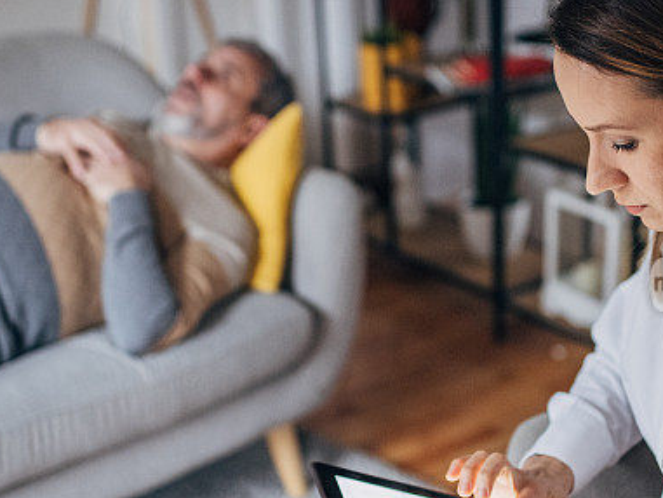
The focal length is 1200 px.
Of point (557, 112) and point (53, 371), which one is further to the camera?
point (557, 112)

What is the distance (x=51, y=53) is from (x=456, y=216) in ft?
4.69

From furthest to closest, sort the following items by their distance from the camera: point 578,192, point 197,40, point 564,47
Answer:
point 197,40
point 578,192
point 564,47

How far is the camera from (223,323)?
85.4 inches

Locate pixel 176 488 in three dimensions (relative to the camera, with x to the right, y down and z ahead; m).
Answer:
(-0.31, 0.48, 2.37)

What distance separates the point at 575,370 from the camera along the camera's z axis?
278cm

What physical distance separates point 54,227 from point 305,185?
484mm

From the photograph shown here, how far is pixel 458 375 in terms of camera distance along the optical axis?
279 centimetres

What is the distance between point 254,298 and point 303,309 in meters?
0.09

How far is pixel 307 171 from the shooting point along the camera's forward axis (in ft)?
7.73

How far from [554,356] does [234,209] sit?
99 centimetres

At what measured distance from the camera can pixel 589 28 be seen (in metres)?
1.03

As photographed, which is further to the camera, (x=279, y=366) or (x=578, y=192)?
(x=578, y=192)

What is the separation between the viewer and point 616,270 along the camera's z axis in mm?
2742

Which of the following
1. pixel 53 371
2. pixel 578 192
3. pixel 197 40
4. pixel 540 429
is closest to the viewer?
pixel 540 429

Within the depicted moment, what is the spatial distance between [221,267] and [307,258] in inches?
7.2

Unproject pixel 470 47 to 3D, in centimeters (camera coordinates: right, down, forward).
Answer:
(36, -52, 313)

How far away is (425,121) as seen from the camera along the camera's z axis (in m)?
3.72

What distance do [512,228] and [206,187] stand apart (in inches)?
45.2

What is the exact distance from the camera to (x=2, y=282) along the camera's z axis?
2097mm

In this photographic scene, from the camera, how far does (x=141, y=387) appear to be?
201 cm

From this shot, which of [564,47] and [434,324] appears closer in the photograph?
[564,47]

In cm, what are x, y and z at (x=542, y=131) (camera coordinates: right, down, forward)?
(53, -30, 302)
